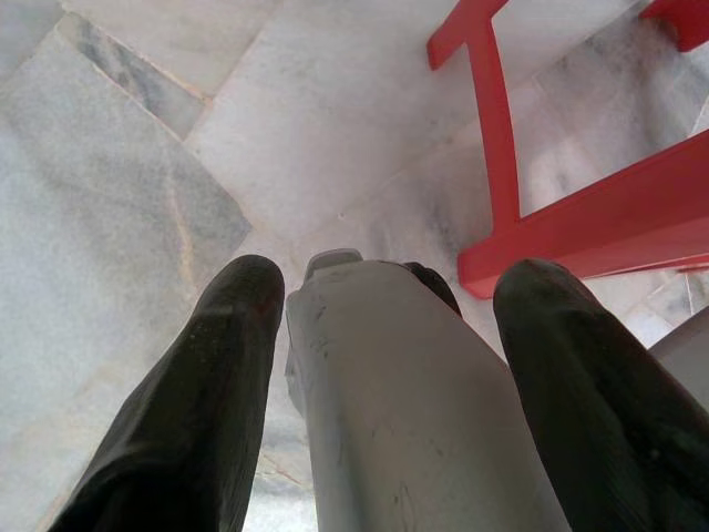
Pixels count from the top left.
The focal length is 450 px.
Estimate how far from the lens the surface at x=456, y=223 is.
54.2 centimetres.
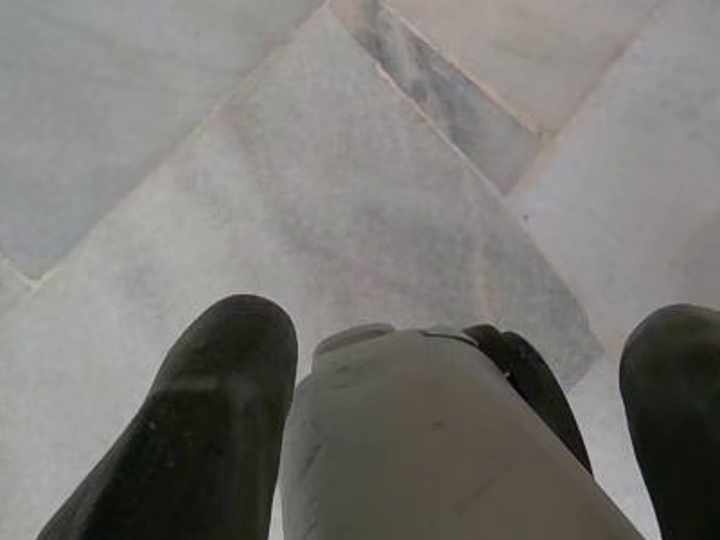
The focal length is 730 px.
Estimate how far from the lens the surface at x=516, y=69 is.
54.3 centimetres.
